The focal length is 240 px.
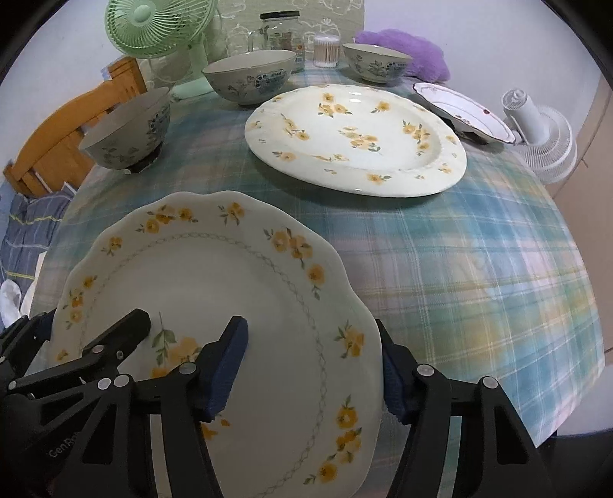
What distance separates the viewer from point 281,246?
0.403 ft

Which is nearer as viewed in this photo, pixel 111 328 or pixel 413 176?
pixel 111 328

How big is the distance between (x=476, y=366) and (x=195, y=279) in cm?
18.7

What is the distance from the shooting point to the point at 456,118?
0.205m

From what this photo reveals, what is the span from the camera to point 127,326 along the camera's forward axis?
100mm

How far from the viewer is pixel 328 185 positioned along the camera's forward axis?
139 millimetres

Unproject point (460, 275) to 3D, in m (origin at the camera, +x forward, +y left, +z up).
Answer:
(0.143, -0.112, -0.010)

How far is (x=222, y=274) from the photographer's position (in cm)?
13.3

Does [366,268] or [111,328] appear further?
[366,268]

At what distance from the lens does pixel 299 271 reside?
11.8 centimetres

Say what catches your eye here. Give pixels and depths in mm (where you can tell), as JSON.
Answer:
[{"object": "white fan", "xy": [543, 141]}, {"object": "purple cushion", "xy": [406, 49]}, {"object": "small red-trimmed plate", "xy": [463, 107], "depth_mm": 276}, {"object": "larger yellow-flowered plate", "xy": [356, 137], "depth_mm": 211}]

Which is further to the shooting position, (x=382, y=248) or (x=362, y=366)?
(x=382, y=248)

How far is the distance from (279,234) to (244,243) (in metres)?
0.023

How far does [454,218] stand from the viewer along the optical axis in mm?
167

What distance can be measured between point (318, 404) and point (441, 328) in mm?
89

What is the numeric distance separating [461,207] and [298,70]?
0.398 m

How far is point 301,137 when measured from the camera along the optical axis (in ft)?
0.673

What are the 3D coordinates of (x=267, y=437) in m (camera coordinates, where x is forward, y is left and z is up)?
(0.092, 0.018, -0.087)
